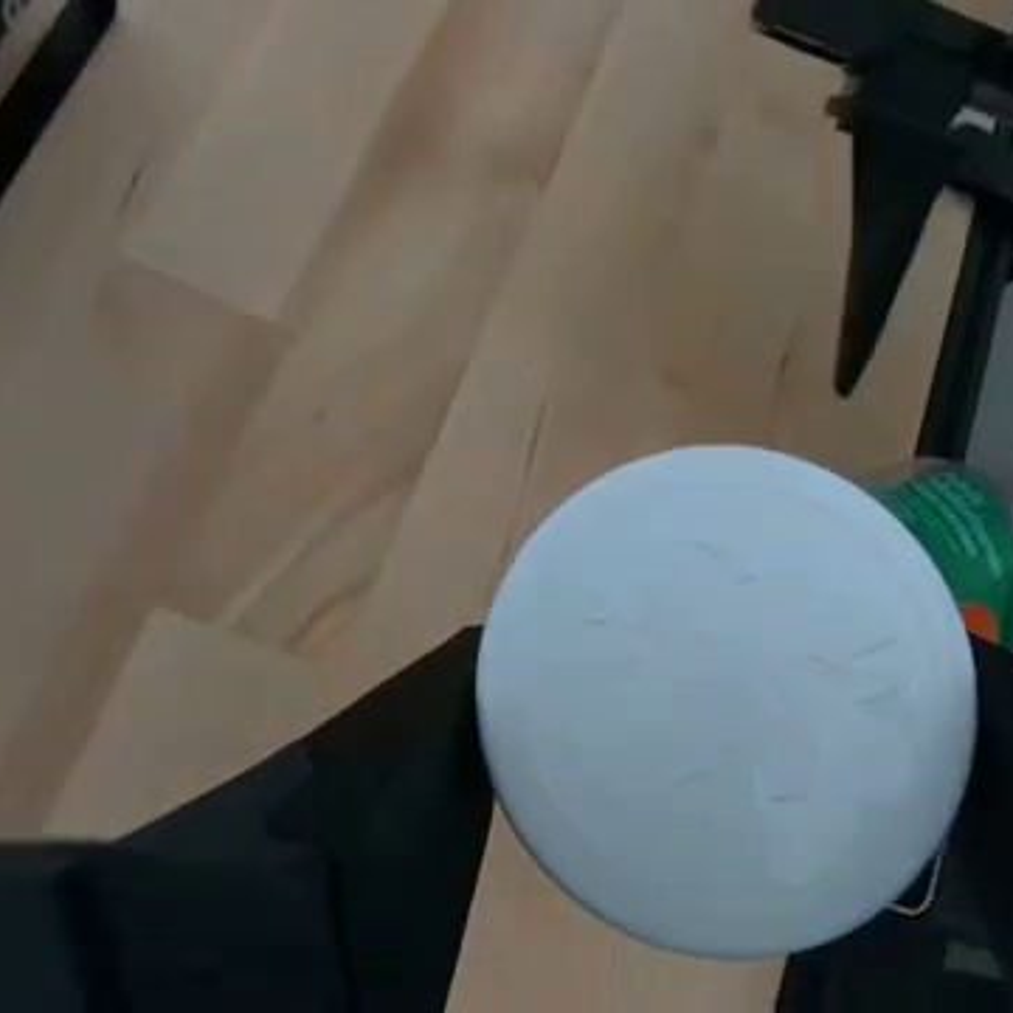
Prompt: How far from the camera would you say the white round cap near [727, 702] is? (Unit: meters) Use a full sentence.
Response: The estimated depth of the white round cap near [727, 702] from the camera is 0.086 m.

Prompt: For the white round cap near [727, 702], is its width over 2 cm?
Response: yes

